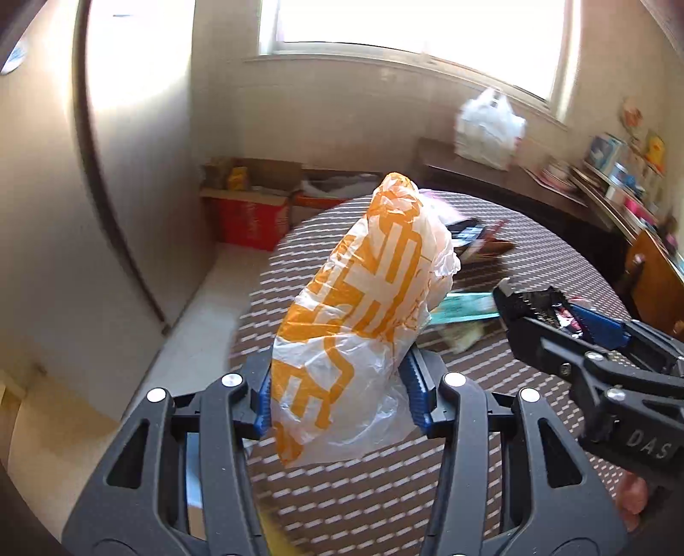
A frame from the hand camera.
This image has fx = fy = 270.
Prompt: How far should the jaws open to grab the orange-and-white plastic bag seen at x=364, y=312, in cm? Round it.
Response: I'd put it at 5 cm.

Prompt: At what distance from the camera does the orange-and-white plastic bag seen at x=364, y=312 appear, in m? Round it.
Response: About 0.10 m.

